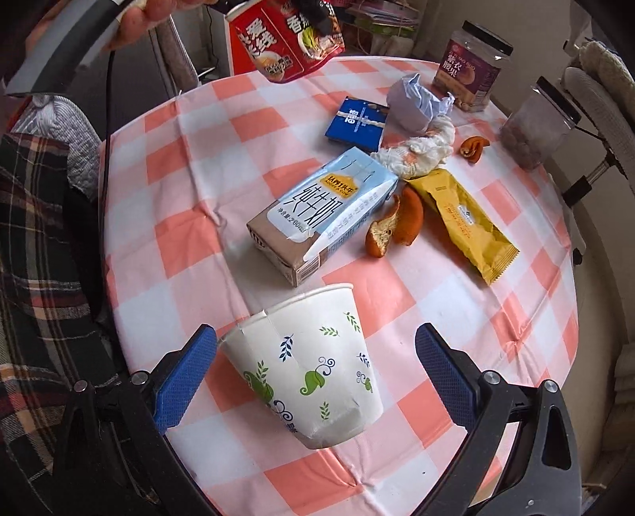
Say the depth of the surface at [248, 283]. (in millimeters)
=> 176 mm.
The surface at [326, 158] or the surface at [188, 315]: which one is nearer the camera?
=> The surface at [188, 315].
From the camera, how far is the surface at [295, 426], in millimeters?
=> 105 mm.
nearer the camera? the surface at [468, 438] or the surface at [193, 261]
=> The surface at [468, 438].
What is the distance between the camera and the surface at [301, 374], in millimeters?
=> 111 mm.
Length of the straight line joining the surface at [193, 261] and the surface at [468, 438], in millimeters?
=> 200 mm.
What is the true 3D distance from the surface at [301, 374] to the surface at [295, 426], in millimeters?
=> 31 mm.
